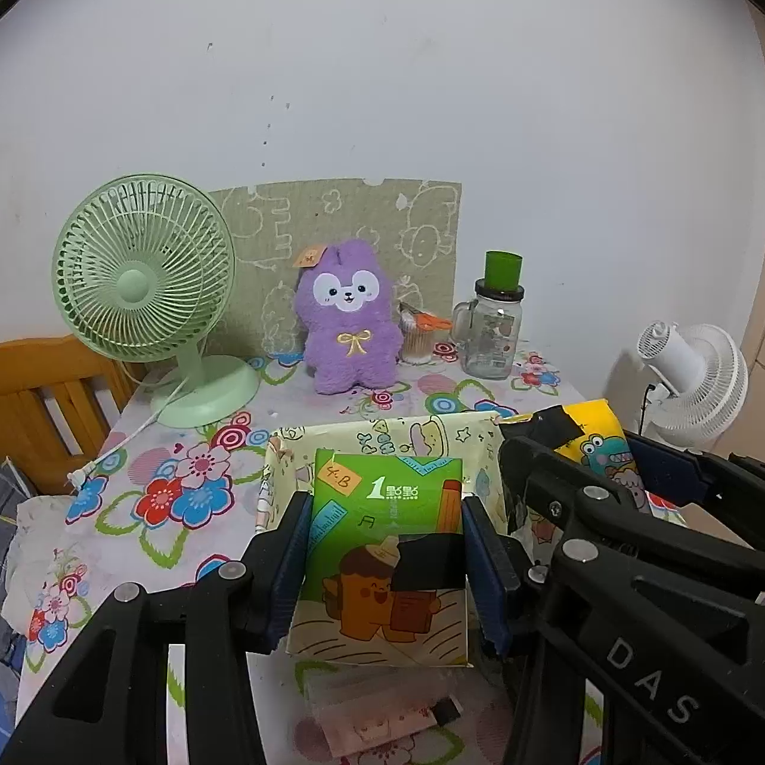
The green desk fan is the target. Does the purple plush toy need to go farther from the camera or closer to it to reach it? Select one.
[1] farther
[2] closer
[2]
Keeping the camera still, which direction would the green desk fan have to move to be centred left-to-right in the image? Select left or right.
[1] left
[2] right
[2]
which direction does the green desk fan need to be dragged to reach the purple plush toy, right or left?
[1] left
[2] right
[2]
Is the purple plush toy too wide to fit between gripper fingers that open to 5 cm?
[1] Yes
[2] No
[1]
